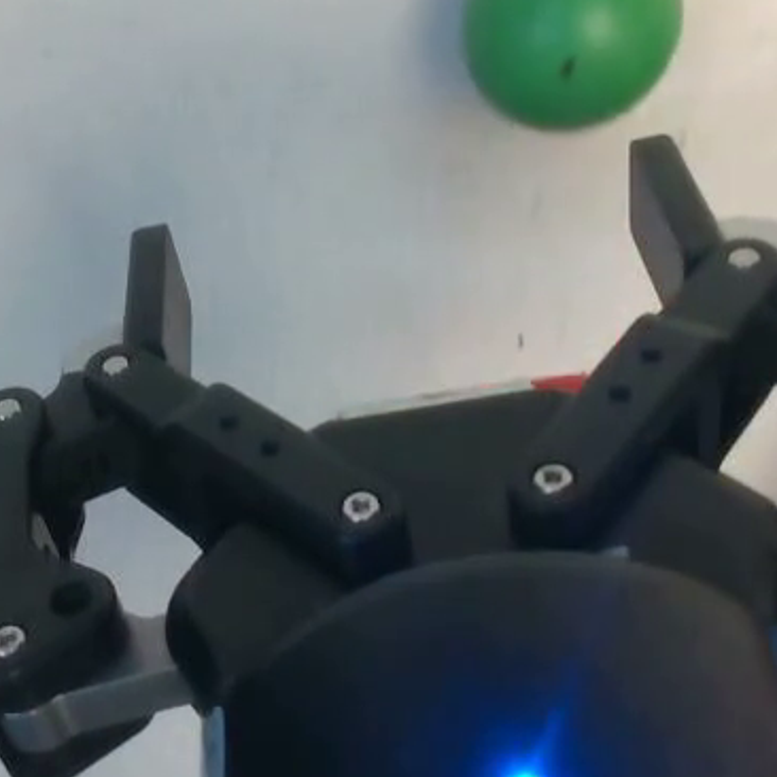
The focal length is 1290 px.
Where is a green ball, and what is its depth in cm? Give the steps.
Pixel: (574, 1)
Endpoints: (465, 16), (680, 16)
Size in pixels = 680 - 465 = 215 px
Real size ≈ 4.1 cm
Depth = focal length * real size / size in pixels = 1290 * 4.1 / 215 = 24.6 cm
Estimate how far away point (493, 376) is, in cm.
36.2
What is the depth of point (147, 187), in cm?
33.0
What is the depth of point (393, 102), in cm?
30.7
